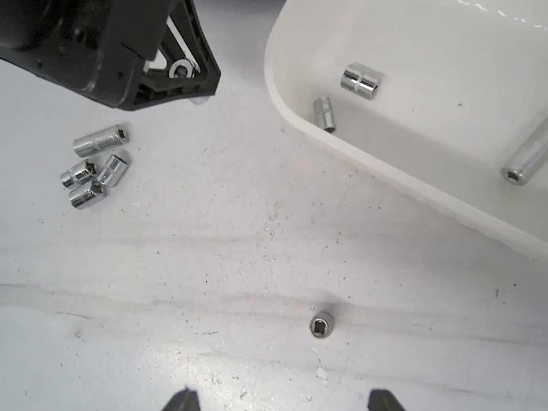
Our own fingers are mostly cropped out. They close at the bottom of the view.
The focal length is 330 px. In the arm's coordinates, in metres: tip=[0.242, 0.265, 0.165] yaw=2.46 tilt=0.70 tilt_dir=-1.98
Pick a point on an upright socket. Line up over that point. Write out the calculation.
Upright socket: at (319, 326)
Going straight down, the gripper lands at: (333, 339)
Offset right in the picture: about -0.008 m
Offset up in the picture: about 0.009 m
Picture right, in the arm's axes = (cos(yaw), sin(yaw)) = (cos(2.46), sin(2.46)) = (-0.777, 0.630)
Picture up, in the arm's axes = (-sin(yaw), cos(yaw)) = (-0.630, -0.777)
Move = offset right * picture right + offset up * picture up = -0.008 * (-0.777, 0.630) + 0.009 * (-0.630, -0.777) = (0.001, -0.012) m
Goal = tip + move = (0.242, 0.265) + (0.001, -0.012) = (0.243, 0.253) m
Distance to move = sqrt(0.001^2 + (-0.012)^2) = 0.012 m
Lined up already (within 0.02 m)? 0.012 < 0.02, so yes
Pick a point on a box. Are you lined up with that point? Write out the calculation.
Box: at (443, 69)
Going straight down, the gripper lands at: (333, 339)
Offset right in the picture: about 0.087 m
Offset up in the picture: about 0.181 m
Picture right, in the arm's axes = (cos(yaw), sin(yaw)) = (cos(2.46), sin(2.46)) = (-0.777, 0.630)
Picture up, in the arm's axes = (-sin(yaw), cos(yaw)) = (-0.630, -0.777)
Move = offset right * picture right + offset up * picture up = 0.087 * (-0.777, 0.630) + 0.181 * (-0.630, -0.777) = (-0.182, -0.086) m
Goal = tip + move = (0.242, 0.265) + (-0.182, -0.086) = (0.060, 0.179) m
Distance to move = sqrt((-0.182)^2 + (-0.086)^2) = 0.201 m
Lined up (within 0.02 m)? 0.201 >= 0.02, so no
